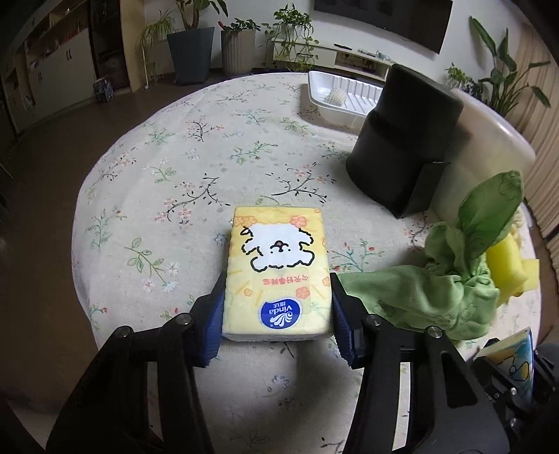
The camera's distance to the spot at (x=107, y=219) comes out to fourteen centimetres.
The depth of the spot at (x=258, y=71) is one hundred fifty-seven centimetres.
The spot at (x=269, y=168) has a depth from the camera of nineteen centimetres.
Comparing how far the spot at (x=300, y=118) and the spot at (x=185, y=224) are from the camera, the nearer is the spot at (x=185, y=224).
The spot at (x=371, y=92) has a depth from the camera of thirty-four centimetres.
